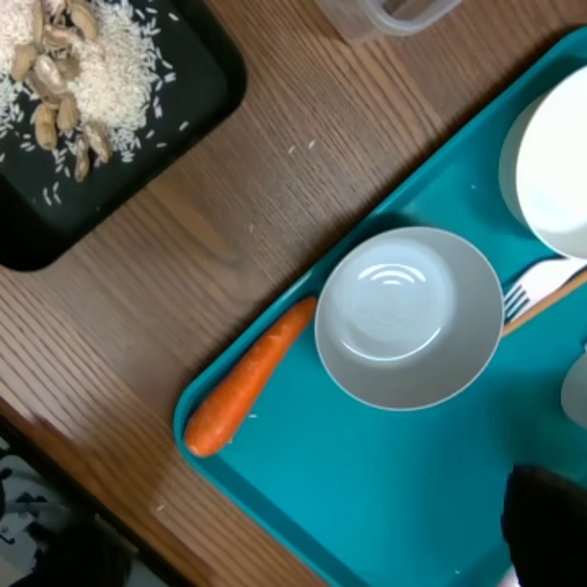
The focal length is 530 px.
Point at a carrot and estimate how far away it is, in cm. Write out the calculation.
Pixel: (217, 418)
Opposite edges: (192, 453), (308, 297)
Size in pixels = √((308 − 192)² + (453 − 297)²) = 194 px
Actual size ≈ 13.3 cm
Distance from the camera = focal length × actual size ÷ size in pixels = 530 × 13.3 ÷ 194 = 36.3 cm
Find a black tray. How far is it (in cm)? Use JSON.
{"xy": [26, 230], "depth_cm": 34.5}
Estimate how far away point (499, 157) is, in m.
0.351
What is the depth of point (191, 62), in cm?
32.6
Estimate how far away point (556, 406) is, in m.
0.407
